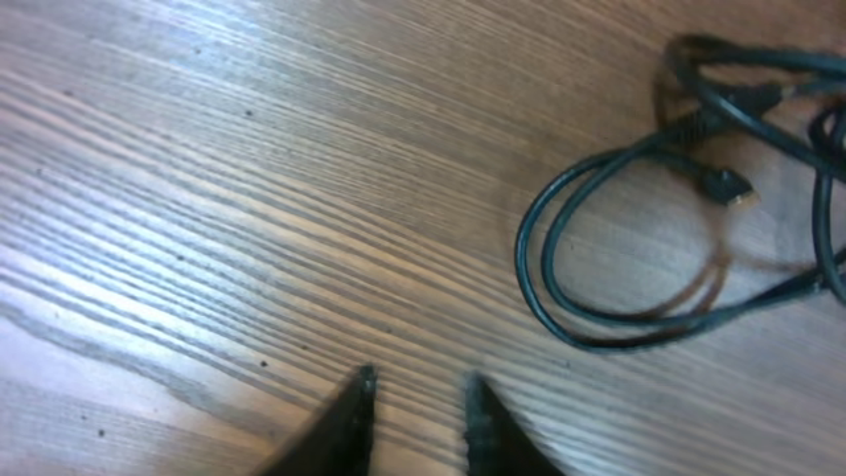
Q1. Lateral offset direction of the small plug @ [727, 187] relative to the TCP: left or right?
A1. I'm going with right.

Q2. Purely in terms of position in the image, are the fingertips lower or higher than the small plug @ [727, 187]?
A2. In the image, the fingertips appear lower than the small plug @ [727, 187].

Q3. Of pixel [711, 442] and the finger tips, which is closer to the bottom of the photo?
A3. Pixel [711, 442] is closer to the bottom edge than the finger tips.

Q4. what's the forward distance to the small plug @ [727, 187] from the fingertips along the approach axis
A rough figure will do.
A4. 13 cm along the approach axis.

